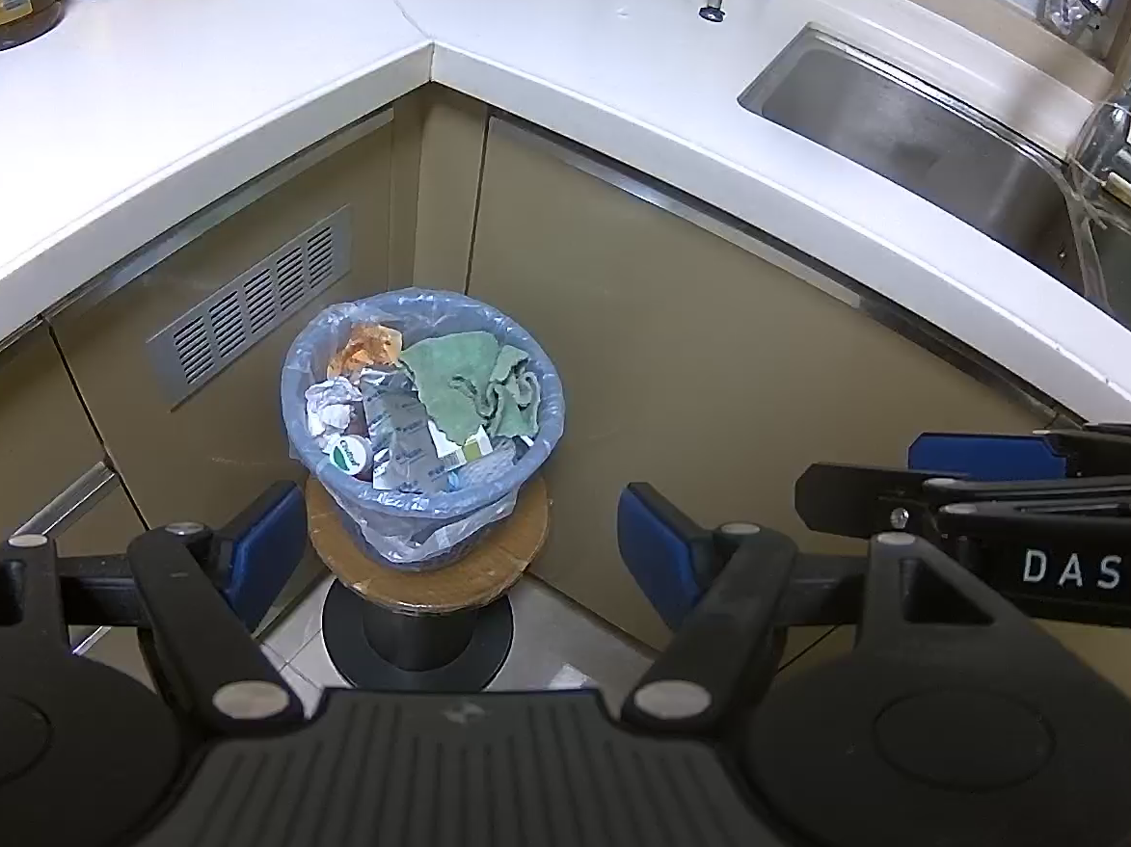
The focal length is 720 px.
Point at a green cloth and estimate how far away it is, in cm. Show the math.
Position in the image: (468, 382)
Edges: (417, 393), (537, 380)
Apparent size = sqrt((537 - 417)**2 + (393 - 380)**2) = 121 px
Actual size ~ 11.1 cm
Depth = focal length * actual size / apparent size = 720 * 11.1 / 121 = 66.0 cm
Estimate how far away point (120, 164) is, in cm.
42.6
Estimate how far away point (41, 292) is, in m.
0.374
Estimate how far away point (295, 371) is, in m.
0.628
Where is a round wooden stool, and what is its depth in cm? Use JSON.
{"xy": [462, 638], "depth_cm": 98.3}
